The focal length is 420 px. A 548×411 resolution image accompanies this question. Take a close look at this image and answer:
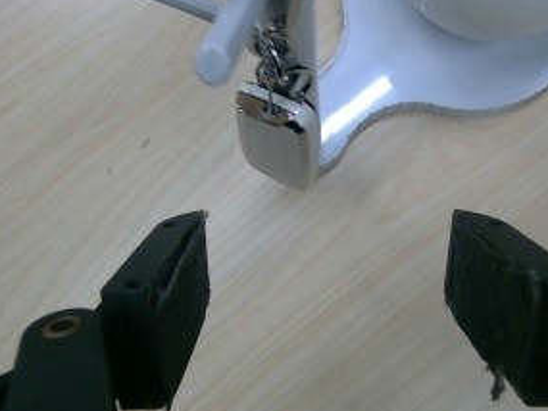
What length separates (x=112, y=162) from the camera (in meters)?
0.313

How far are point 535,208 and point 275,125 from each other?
0.657 feet

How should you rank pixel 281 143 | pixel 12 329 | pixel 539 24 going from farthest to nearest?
pixel 12 329
pixel 539 24
pixel 281 143

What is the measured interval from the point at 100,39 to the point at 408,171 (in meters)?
0.251

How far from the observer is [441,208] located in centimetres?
27.8

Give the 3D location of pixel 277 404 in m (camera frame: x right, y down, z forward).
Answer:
(0.003, 0.134, 0.278)

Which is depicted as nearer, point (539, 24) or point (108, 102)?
point (539, 24)

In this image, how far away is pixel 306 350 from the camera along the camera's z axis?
11.01 inches

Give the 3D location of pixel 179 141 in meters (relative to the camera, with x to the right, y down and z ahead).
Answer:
(-0.068, -0.047, 0.308)

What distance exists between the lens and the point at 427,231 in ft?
0.912

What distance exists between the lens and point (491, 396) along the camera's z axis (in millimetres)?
261

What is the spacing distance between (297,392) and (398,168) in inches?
6.60

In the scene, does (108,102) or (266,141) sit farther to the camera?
(108,102)

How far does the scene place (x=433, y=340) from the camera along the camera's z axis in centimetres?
27.0

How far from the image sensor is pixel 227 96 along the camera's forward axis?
30.7 cm

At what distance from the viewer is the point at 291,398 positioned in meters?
0.278

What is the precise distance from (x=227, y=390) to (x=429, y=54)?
0.874 ft

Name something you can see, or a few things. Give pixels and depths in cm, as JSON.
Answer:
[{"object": "silver square tag", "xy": [279, 137], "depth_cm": 18.5}]
